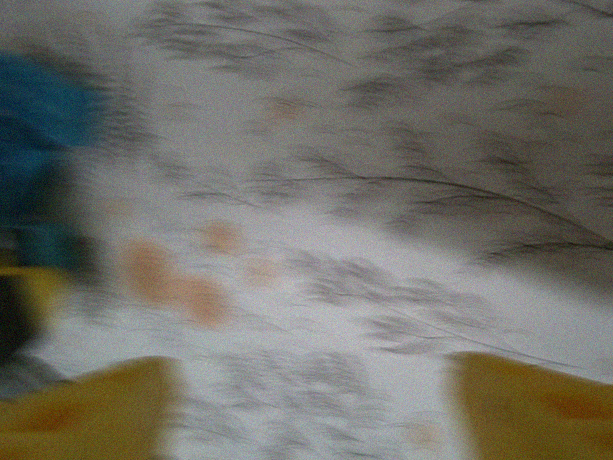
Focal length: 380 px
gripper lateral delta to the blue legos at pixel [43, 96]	left 13.9 centimeters
